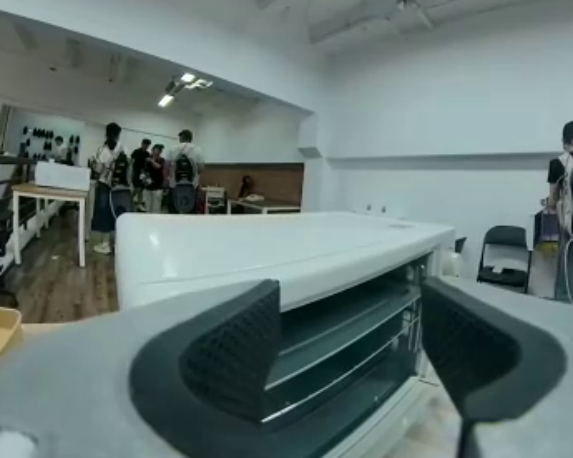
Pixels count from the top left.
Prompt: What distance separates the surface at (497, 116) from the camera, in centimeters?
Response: About 161.5 cm.

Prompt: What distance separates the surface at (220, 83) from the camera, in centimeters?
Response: About 266.7 cm.

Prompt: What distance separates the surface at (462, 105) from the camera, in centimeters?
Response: About 186.0 cm.

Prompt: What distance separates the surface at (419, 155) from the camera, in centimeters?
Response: About 234.7 cm.

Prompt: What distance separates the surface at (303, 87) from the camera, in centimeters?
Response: About 312.2 cm.

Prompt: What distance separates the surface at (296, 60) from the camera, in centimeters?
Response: About 294.5 cm.

